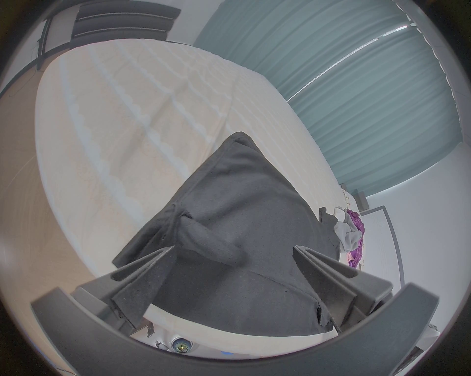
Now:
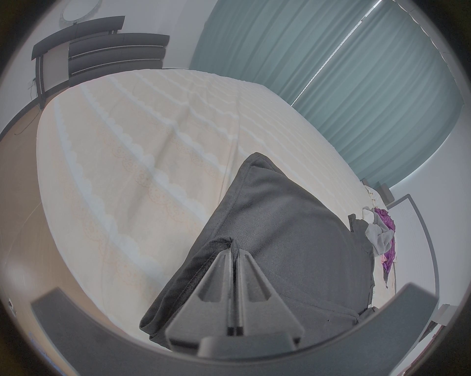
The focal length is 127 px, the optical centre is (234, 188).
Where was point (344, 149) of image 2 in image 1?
[329, 151]
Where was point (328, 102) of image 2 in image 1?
[323, 105]
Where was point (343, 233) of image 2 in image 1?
[311, 220]
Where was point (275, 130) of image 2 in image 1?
[264, 118]
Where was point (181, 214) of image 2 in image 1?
[167, 167]
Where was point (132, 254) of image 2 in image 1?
[119, 194]
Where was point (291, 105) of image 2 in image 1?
[287, 100]
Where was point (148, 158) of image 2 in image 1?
[145, 117]
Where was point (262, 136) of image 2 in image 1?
[250, 120]
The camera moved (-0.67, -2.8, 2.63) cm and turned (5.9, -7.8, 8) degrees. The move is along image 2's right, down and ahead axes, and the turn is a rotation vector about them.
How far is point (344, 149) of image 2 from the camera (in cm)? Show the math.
Same point in image 1: (329, 151)
Lens distortion: too large to triangulate
Estimated depth ≈ 117.4 cm
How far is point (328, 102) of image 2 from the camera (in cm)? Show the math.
Same point in image 1: (323, 105)
Lens distortion: too large to triangulate
Estimated depth ≈ 100.1 cm
